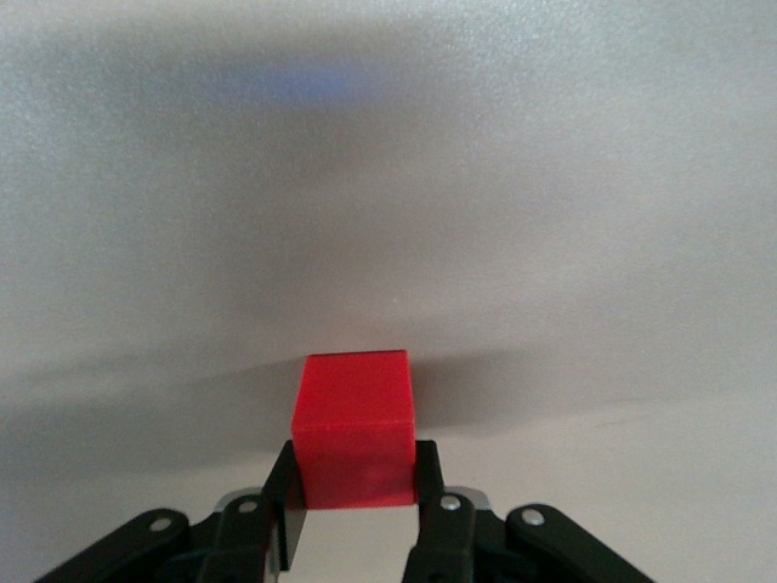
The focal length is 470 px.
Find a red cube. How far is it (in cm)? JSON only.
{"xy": [355, 418], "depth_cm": 12.9}
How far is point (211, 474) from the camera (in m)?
0.187
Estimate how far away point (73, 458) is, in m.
0.180
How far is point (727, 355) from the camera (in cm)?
16.9
